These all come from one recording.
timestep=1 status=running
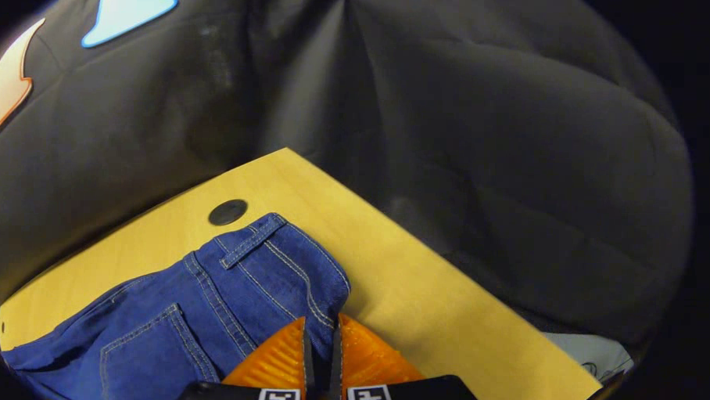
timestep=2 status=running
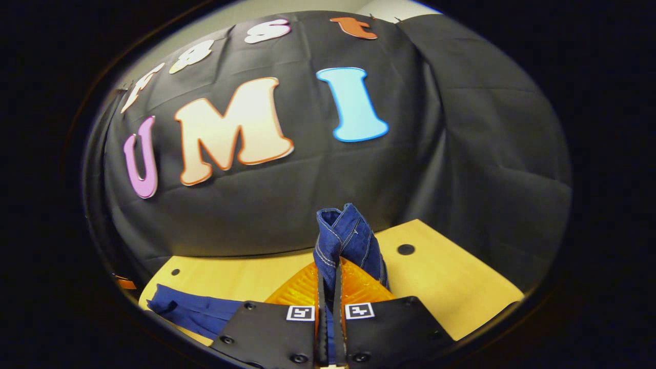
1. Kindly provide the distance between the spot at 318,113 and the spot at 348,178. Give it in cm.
20.7 cm
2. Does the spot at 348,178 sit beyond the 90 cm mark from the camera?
no
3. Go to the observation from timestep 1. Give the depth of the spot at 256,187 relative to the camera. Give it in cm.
26.8 cm
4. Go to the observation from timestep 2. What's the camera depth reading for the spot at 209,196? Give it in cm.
36.0 cm
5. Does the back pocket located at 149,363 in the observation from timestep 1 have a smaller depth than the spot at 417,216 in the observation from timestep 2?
yes
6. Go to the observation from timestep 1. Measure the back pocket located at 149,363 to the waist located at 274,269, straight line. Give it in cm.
12.6 cm
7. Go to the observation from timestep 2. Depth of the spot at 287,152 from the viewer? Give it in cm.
37.9 cm
